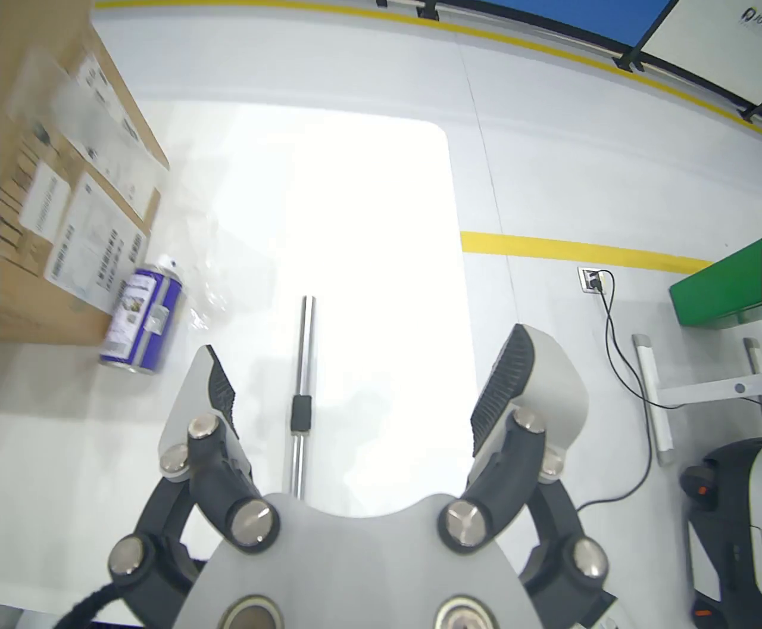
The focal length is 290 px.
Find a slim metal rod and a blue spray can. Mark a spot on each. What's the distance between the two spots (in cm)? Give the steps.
Slim metal rod: pixel (306, 350), depth ≈ 29.2 cm
Blue spray can: pixel (143, 313), depth ≈ 24.8 cm
Difference across the image ≈ 14.1 cm
Depth difference = 29.2 - 24.8 = 4.4 cm
Total distance = sqrt(difference across the image^2 + depth difference^2) = sqrt(14.1^2 + 4.4^2) = 14.8 cm
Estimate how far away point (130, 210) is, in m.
0.27
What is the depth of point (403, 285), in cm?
33.0
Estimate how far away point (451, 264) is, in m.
0.34
